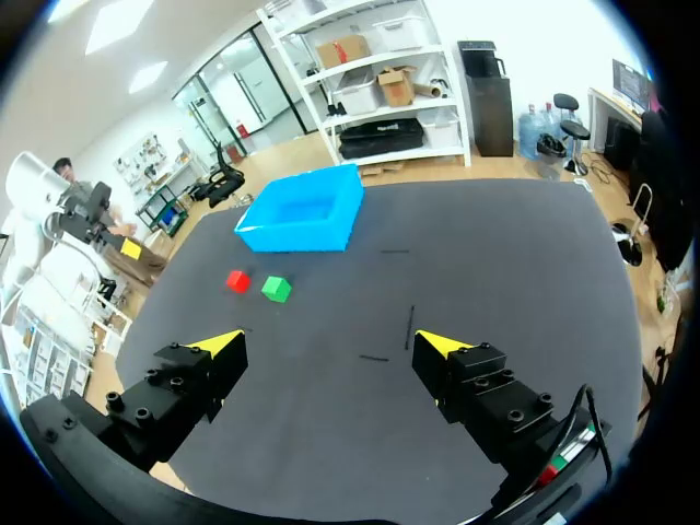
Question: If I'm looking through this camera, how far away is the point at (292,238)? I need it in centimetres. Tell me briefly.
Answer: The distance between the lens and the point at (292,238) is 39.7cm.

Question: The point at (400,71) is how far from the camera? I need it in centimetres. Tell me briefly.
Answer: From where the picture was taken, the point at (400,71) is about 110.9cm away.

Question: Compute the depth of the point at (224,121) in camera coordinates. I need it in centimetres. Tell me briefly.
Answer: From the lens, the point at (224,121) is about 348.5cm away.

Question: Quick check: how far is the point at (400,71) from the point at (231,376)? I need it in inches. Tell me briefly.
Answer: As the crow flies, the point at (400,71) to the point at (231,376) is 65.8in.

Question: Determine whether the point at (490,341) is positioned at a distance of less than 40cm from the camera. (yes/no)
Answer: yes

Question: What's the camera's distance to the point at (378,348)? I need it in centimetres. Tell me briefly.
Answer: From the viewpoint of this photo, the point at (378,348) is 26.0cm away.

